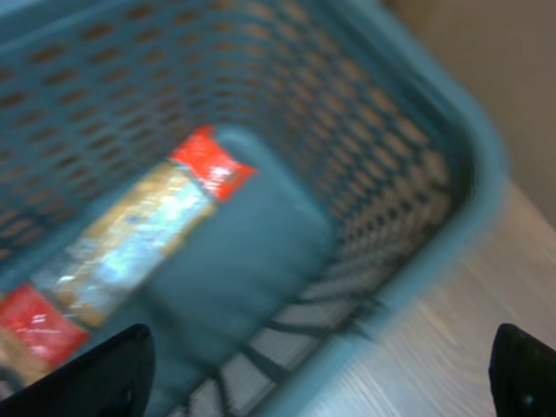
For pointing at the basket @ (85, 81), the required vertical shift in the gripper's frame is up.
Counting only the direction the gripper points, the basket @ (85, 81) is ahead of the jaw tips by 23.4 centimetres.
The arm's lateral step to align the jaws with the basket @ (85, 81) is 17.9 centimetres left.
